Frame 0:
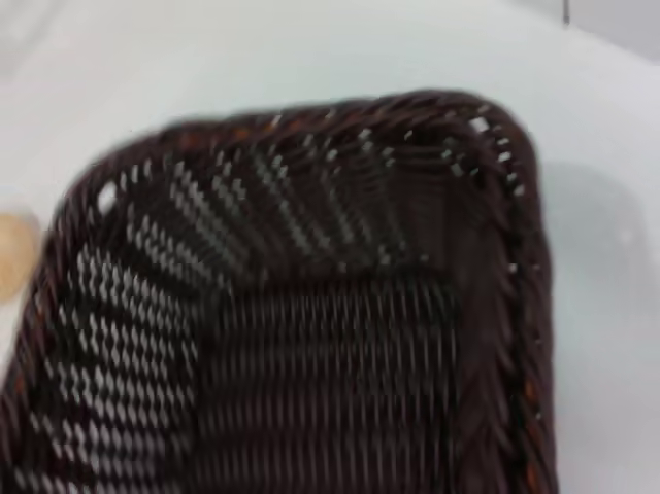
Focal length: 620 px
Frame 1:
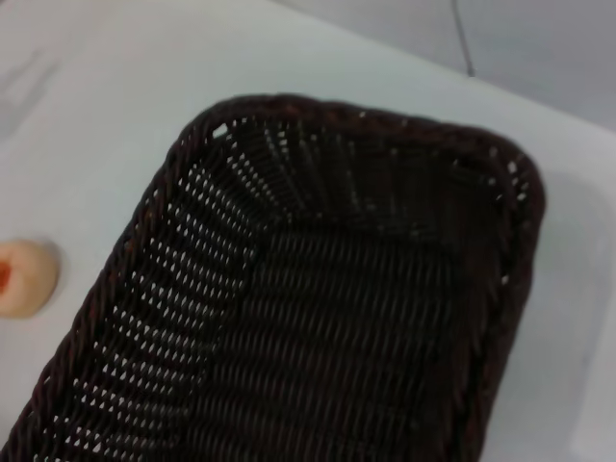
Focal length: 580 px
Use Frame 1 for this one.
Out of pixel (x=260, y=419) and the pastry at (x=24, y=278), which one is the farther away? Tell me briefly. The pastry at (x=24, y=278), by depth.
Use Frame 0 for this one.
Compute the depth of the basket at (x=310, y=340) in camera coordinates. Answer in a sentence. It's roughly 326 mm from the lens.
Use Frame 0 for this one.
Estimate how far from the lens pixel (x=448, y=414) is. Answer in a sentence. It's 295 mm away.
